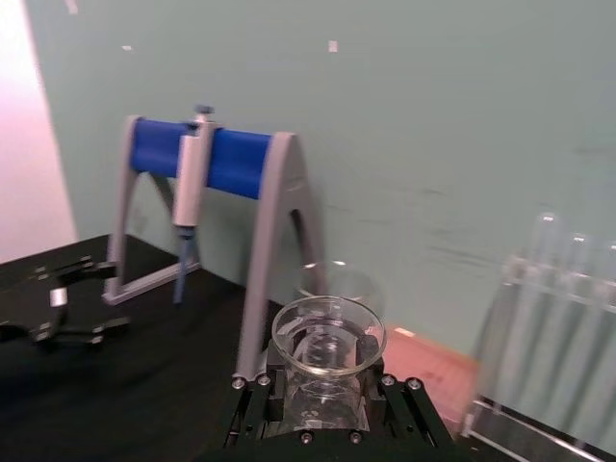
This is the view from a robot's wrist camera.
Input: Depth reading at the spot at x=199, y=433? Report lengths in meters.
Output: 0.367
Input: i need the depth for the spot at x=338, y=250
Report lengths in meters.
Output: 0.493
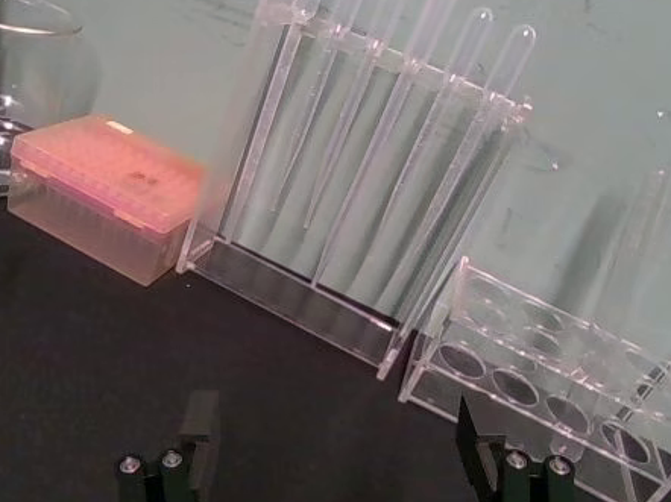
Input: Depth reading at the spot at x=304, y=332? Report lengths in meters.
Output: 0.395
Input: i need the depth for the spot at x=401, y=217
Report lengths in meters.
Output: 0.413
